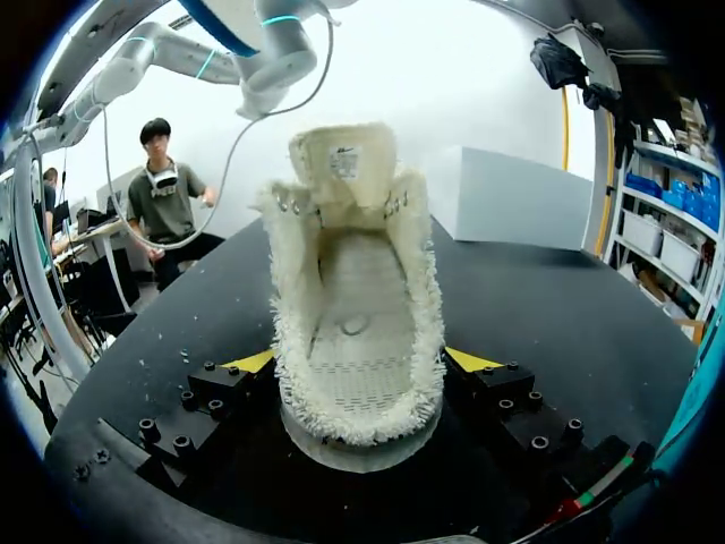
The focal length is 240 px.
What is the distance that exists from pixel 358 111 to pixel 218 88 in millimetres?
1029

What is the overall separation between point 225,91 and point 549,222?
1861 mm

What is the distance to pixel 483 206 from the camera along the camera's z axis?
0.317 m

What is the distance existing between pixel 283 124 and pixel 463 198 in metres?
1.461

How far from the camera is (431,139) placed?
1358 millimetres

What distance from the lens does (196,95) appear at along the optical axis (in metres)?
1.058

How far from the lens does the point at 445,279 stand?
0.231m

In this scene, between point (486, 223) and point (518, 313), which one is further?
point (486, 223)

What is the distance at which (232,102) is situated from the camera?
113.7 cm

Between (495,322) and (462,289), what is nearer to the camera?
(495,322)

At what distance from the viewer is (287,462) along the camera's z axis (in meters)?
0.075

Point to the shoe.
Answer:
[352,307]

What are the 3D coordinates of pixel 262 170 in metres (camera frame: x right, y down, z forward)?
(-0.690, -0.669, 1.432)

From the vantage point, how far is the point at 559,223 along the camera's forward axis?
0.310 m

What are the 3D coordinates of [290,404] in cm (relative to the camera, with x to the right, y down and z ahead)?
(-2.4, 4.4, 6.7)

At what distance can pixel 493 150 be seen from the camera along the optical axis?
1.348 meters

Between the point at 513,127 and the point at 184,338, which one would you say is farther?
the point at 513,127

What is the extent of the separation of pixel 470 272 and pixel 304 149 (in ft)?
0.673
